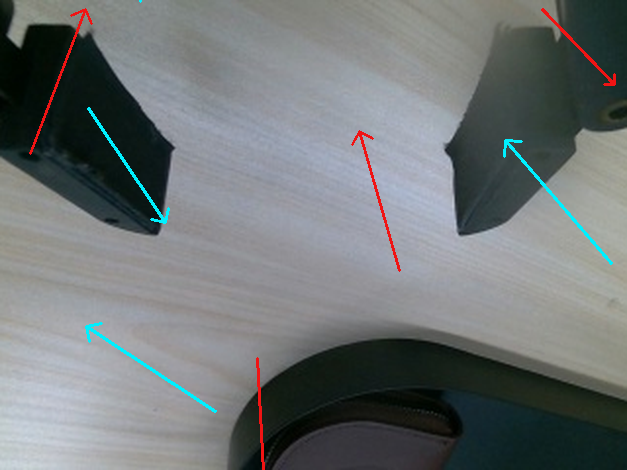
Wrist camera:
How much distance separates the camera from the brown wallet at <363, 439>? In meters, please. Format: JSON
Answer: {"value_m": 0.185}
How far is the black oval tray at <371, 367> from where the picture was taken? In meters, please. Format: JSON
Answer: {"value_m": 0.181}
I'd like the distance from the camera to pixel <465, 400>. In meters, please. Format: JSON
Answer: {"value_m": 0.220}
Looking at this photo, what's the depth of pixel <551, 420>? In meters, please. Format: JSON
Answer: {"value_m": 0.235}
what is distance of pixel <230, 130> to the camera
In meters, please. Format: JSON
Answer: {"value_m": 0.149}
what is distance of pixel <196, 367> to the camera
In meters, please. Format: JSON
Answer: {"value_m": 0.197}
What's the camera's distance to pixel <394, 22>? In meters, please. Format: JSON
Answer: {"value_m": 0.135}
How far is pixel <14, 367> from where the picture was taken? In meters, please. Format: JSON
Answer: {"value_m": 0.189}
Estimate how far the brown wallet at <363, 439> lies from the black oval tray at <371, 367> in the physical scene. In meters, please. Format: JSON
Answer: {"value_m": 0.034}
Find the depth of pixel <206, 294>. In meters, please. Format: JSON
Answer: {"value_m": 0.179}
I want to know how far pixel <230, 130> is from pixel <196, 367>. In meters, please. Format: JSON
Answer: {"value_m": 0.109}
